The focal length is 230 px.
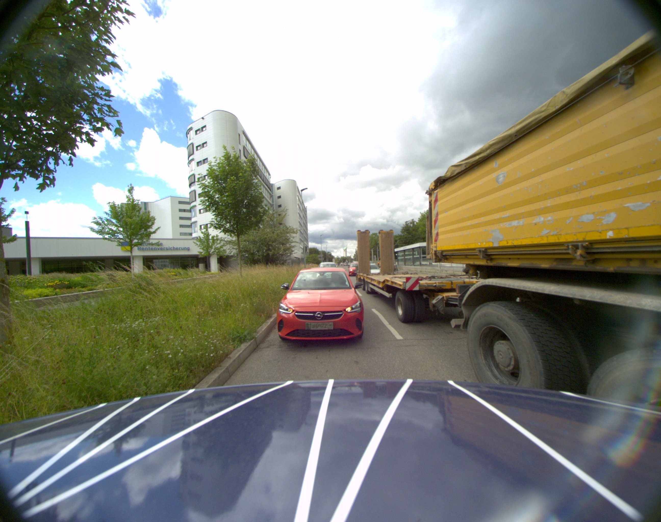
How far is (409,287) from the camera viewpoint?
199 inches

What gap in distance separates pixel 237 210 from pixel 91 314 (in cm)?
613

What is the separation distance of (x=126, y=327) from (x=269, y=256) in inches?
713

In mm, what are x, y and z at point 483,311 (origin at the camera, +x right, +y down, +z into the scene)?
(1843, 587, 2821)

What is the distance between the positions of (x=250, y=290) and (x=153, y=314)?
2.72 m

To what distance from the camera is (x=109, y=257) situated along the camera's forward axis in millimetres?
34845

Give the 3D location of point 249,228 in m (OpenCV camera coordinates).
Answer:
(-3.83, -1.65, 10.84)

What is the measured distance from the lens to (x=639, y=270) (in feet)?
3.83

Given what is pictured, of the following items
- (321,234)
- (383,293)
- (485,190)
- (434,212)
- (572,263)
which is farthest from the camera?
(321,234)

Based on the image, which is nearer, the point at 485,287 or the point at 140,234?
the point at 485,287

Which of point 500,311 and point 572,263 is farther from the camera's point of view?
point 500,311

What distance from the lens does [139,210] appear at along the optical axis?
16.4 m

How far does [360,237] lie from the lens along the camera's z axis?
14354 mm

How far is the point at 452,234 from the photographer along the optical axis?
9.54ft

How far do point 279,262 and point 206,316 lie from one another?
1672cm

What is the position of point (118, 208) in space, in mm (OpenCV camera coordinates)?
(-14008, -3595, 15272)

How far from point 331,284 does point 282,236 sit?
15.1m

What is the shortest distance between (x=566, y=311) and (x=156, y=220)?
69.6 ft

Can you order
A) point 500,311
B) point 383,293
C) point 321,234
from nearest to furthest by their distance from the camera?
point 500,311, point 383,293, point 321,234

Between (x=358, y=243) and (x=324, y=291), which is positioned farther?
(x=358, y=243)

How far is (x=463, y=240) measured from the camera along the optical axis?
2673mm

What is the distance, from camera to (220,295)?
653 cm

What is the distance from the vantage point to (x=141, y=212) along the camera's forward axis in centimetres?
1553
